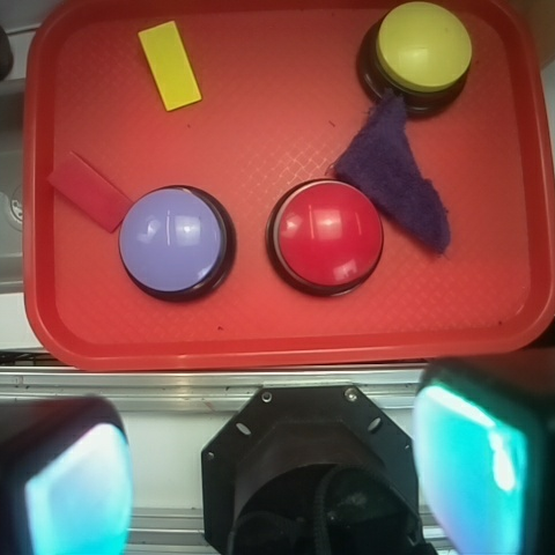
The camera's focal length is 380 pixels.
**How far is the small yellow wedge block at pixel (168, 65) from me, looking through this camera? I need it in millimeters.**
approx. 290 millimeters

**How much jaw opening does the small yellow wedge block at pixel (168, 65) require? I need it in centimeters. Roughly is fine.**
approx. 3 centimeters

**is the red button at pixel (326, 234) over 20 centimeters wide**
no

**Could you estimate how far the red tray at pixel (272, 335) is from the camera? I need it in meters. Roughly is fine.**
approx. 0.29 meters

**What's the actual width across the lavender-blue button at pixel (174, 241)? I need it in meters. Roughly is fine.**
approx. 0.07 meters

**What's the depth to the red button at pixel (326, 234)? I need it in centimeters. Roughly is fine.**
approx. 27 centimeters

